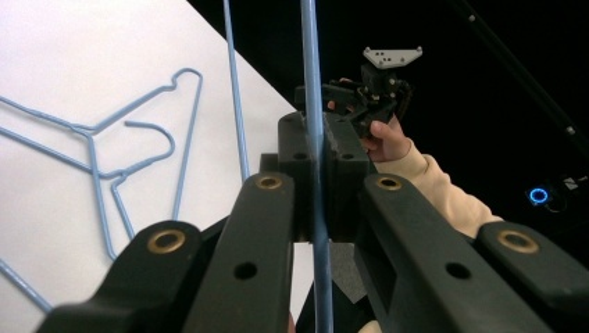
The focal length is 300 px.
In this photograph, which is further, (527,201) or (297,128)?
(527,201)

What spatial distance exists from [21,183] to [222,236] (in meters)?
0.282

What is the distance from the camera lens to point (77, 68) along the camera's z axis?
34.5 cm

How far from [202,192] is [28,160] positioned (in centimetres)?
15.9

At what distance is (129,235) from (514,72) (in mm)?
1224

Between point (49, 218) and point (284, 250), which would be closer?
point (284, 250)

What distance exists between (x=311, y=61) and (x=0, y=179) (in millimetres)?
280

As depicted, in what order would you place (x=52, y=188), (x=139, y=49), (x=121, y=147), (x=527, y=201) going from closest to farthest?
(x=52, y=188) < (x=121, y=147) < (x=139, y=49) < (x=527, y=201)

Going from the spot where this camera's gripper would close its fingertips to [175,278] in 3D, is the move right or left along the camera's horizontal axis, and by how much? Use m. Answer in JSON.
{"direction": "left", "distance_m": 0.026}

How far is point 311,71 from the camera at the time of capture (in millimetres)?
107

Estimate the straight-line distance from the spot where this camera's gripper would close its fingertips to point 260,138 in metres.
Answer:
0.386

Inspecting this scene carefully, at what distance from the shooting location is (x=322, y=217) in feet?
0.315

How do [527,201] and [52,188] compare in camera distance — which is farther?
[527,201]

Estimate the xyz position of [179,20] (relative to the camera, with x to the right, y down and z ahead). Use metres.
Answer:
(-0.208, -0.266, 0.542)

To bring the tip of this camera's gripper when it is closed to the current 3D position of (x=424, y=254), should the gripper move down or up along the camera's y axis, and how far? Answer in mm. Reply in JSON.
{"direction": "down", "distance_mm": 21}

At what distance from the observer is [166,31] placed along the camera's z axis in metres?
0.497

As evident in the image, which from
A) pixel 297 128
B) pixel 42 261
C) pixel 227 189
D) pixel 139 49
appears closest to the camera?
pixel 297 128

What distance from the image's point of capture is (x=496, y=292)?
0.049 m

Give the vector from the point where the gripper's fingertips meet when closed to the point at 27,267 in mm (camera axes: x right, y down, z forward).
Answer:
(-201, 79, 112)

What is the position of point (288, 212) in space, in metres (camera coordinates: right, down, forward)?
(-0.001, 0.011, 0.069)

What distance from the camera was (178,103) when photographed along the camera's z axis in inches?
16.40

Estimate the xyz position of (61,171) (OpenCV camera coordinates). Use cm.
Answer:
(-21.2, 0.4, 27.2)

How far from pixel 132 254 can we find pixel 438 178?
0.480 metres

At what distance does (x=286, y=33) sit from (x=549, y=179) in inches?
46.61

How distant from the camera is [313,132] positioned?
0.344 ft

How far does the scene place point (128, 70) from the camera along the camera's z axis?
1.293ft

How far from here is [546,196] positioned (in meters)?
1.230
